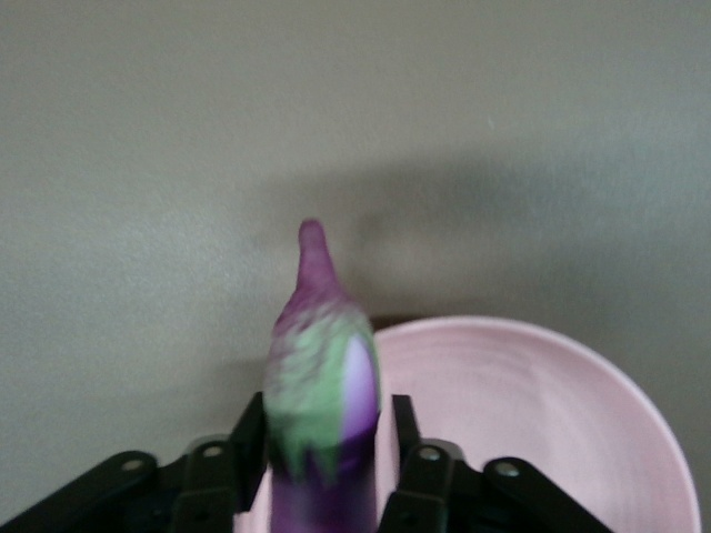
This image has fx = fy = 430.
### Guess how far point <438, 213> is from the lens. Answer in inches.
7.3 in

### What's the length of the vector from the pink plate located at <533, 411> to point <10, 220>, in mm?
237 mm

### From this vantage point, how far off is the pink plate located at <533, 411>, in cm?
18.7 cm

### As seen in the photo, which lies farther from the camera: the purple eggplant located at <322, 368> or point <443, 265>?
point <443, 265>

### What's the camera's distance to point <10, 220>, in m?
0.178 m

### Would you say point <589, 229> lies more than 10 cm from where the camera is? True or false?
true

